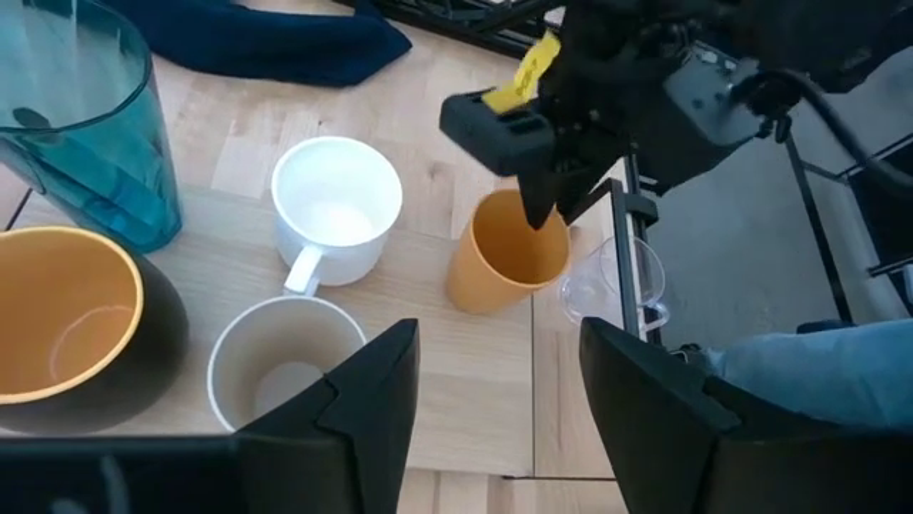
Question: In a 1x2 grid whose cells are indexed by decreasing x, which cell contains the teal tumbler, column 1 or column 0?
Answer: column 1

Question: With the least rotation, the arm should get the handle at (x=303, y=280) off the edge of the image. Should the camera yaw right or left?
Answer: right

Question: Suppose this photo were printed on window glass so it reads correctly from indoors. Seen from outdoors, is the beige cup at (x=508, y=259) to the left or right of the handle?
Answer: left

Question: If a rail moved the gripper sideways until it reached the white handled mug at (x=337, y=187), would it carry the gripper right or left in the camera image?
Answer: left

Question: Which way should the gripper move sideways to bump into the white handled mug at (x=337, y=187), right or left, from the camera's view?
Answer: left

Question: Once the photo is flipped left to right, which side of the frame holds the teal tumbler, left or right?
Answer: right

